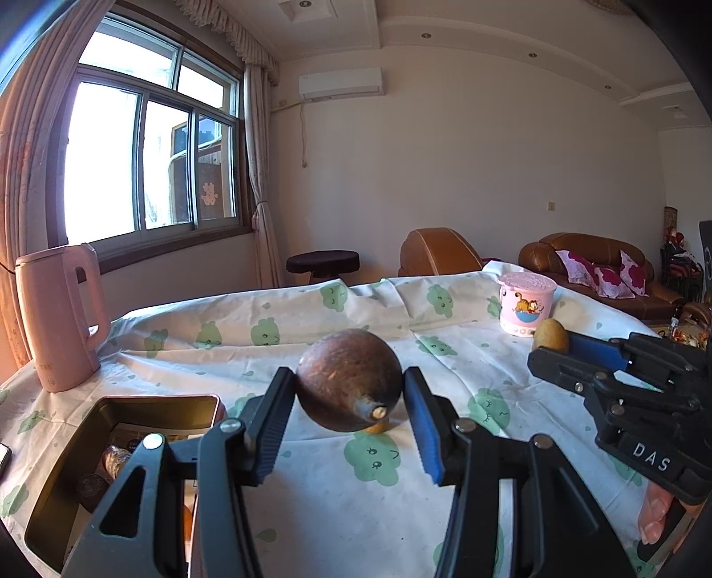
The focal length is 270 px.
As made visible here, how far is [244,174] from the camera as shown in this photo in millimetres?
2048

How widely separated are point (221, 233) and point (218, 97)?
4.519 feet

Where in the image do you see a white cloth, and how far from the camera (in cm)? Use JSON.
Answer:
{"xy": [338, 503], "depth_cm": 15.2}

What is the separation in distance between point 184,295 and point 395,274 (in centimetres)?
182.3

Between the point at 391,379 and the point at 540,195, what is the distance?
9.611ft

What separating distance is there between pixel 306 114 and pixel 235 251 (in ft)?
4.949

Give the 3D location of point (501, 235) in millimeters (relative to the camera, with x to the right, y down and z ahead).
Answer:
(1475, -663, 2259)

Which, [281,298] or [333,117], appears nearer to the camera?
[281,298]

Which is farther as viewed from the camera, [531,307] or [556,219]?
[556,219]

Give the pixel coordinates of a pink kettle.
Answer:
[60, 316]

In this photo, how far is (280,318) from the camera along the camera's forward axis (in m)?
0.400

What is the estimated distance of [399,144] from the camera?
2142 millimetres

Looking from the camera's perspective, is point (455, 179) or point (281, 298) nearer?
point (281, 298)

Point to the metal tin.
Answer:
(107, 414)

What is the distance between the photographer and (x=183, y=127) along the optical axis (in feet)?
4.376

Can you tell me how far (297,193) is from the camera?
2417 millimetres

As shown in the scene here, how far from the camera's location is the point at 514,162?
1.996 metres

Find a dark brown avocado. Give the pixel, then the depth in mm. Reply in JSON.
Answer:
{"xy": [349, 385], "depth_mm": 100}

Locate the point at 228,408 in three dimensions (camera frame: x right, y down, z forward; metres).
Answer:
(-0.125, 0.109, 0.250)

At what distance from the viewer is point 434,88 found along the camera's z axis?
6.171 ft

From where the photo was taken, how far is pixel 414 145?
6.961ft
